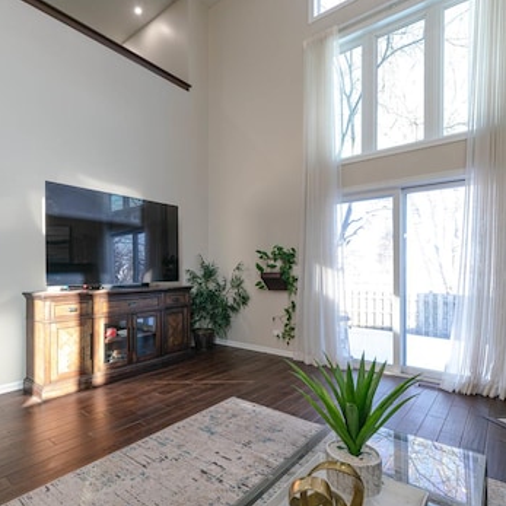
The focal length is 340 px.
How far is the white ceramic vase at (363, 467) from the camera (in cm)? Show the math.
Edge pixels: (330, 441), (380, 490)
Actual size ≈ 24.3 cm
Apparent size = √((380 - 330)² + (490 - 441)²) = 70 px
Distance from the camera = focal length × actual size / apparent size = 340 × 24.3 / 70 = 118.0 cm
